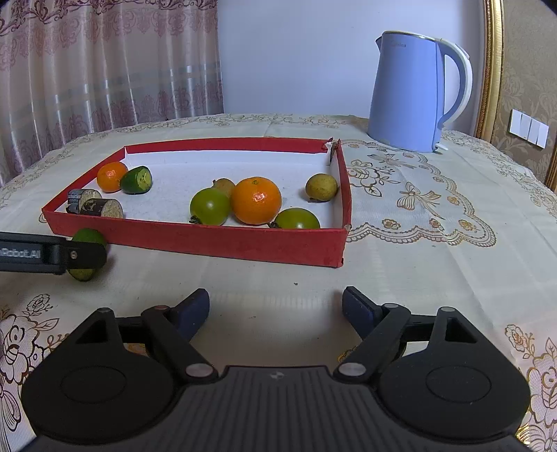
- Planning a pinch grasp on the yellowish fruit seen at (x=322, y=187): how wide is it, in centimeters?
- Approximately 3.0 cm.
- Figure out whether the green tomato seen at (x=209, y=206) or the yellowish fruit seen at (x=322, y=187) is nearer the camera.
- The green tomato sits closer.
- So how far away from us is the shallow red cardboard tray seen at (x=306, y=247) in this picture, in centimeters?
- Maybe 17.3 cm.
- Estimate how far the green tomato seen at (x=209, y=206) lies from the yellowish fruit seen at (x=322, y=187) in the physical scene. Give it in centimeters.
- I get 10.3 cm.
